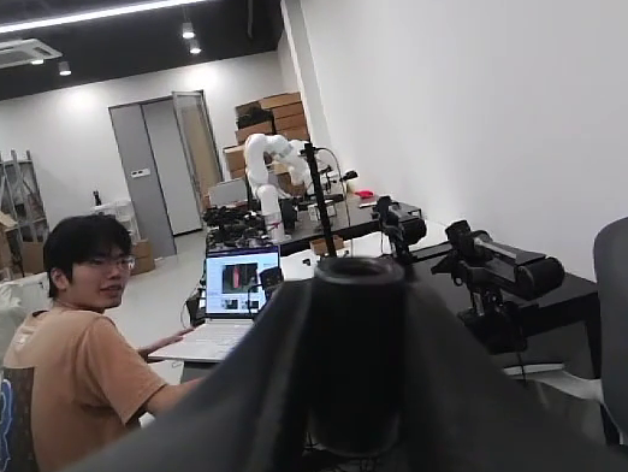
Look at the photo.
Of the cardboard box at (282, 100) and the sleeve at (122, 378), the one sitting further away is the cardboard box.
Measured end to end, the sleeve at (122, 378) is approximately 23 centimeters.
